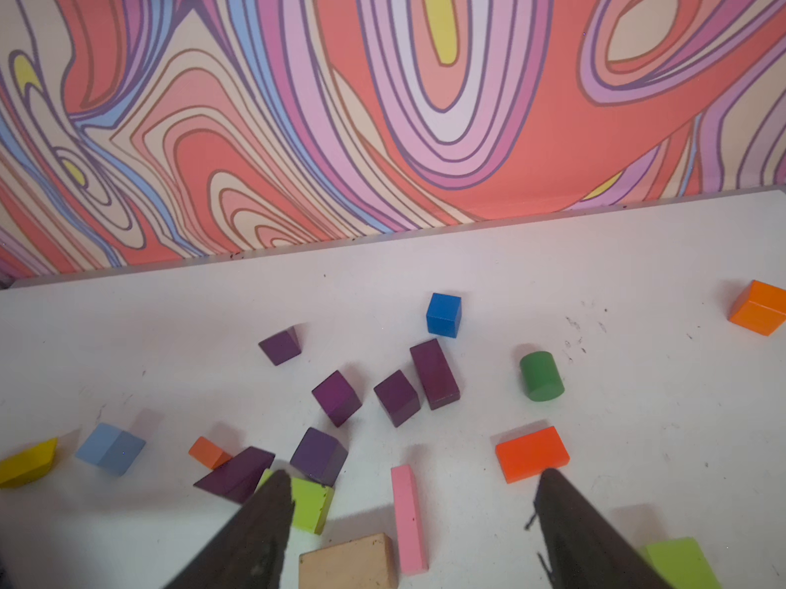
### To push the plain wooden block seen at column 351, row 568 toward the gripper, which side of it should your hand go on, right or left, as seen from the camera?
left

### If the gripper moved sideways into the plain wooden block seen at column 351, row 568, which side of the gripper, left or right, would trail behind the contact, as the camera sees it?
right

